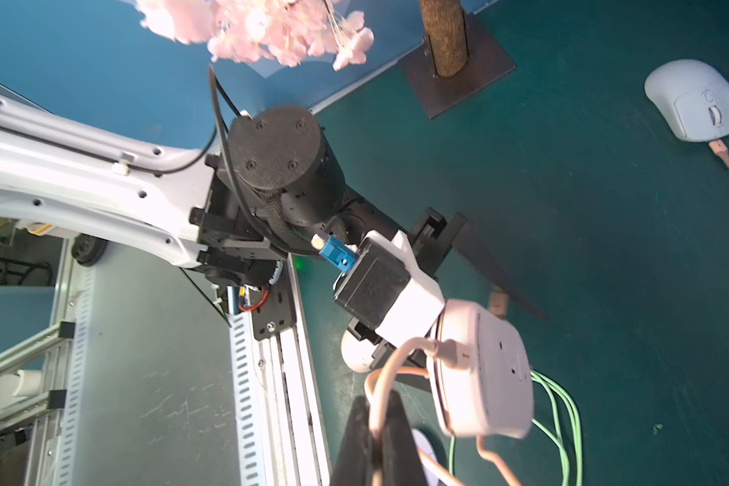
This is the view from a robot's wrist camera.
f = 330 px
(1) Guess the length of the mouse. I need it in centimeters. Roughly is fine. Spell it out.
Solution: ten centimetres
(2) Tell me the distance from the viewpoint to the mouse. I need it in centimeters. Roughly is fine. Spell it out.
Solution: thirty-eight centimetres
